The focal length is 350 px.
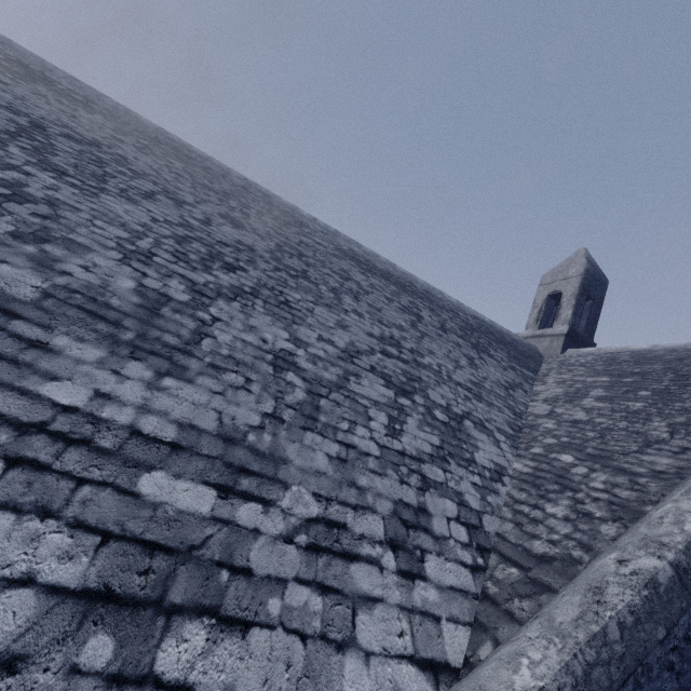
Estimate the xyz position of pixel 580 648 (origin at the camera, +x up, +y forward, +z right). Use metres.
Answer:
(-2.03, 2.31, 1.57)

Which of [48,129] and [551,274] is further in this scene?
[551,274]

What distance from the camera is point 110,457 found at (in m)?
2.47

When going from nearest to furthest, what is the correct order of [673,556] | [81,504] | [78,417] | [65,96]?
[81,504] → [78,417] → [673,556] → [65,96]

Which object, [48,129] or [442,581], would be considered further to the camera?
[48,129]

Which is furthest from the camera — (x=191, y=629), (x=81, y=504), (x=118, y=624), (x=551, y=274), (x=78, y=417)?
(x=551, y=274)

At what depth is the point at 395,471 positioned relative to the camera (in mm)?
3842

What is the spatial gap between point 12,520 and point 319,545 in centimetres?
198

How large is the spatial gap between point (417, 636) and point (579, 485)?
2.88 metres

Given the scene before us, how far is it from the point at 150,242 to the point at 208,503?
352 centimetres

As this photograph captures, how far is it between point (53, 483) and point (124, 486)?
0.40 metres

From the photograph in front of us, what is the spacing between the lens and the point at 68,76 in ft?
24.1

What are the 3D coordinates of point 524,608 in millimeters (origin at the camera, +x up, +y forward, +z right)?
(-2272, 2986, 1544)

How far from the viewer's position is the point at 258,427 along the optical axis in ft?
10.9

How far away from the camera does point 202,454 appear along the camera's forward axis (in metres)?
2.84

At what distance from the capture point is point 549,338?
10.9 m

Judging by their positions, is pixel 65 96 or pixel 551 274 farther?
pixel 551 274

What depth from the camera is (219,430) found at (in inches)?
121

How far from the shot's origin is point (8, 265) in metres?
3.17

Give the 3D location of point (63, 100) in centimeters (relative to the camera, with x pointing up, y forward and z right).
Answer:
(475, 671, -549)

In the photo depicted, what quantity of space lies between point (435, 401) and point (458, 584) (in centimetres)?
258

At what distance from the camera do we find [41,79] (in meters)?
6.95

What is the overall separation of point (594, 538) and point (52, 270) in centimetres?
598
